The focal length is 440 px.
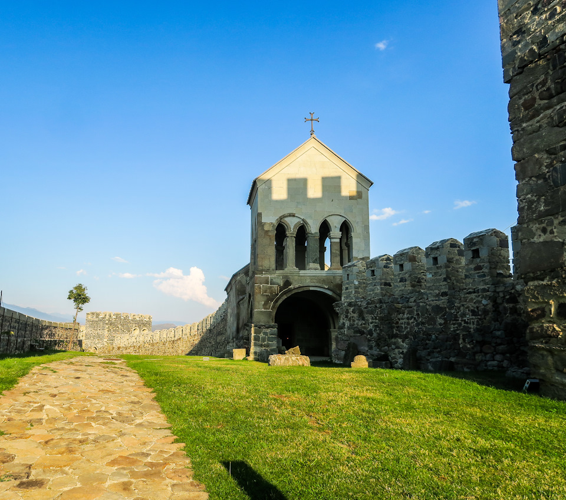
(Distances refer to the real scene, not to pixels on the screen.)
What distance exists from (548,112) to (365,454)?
599 centimetres

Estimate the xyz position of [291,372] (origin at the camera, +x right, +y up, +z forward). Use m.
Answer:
(0.20, -2.92, 10.47)

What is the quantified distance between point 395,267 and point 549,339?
6790 millimetres

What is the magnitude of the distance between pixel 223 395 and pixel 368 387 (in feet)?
8.31

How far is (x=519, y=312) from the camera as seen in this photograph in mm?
9406

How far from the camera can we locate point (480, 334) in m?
10.0

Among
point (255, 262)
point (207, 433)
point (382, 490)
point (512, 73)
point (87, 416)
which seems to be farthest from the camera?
point (255, 262)

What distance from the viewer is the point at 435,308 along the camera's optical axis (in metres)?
11.3

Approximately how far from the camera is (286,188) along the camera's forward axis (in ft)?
68.7

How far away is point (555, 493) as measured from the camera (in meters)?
3.49

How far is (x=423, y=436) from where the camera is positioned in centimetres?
492

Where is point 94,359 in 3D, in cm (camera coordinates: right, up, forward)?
(-646, -375, 1504)

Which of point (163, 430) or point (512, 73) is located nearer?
point (163, 430)

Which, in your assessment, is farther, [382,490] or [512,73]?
[512,73]

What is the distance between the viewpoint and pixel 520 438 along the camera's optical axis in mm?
4754

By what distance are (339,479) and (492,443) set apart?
1910 mm

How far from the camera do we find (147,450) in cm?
479

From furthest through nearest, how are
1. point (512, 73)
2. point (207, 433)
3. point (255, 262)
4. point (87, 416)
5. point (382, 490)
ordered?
point (255, 262) → point (512, 73) → point (87, 416) → point (207, 433) → point (382, 490)

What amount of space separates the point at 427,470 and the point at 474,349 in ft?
22.5

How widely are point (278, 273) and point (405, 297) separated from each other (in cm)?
814

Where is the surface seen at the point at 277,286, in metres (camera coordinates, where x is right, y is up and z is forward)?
(-0.23, -1.67, 19.89)

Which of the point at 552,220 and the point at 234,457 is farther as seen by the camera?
the point at 552,220

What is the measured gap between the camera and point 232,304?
26562 millimetres
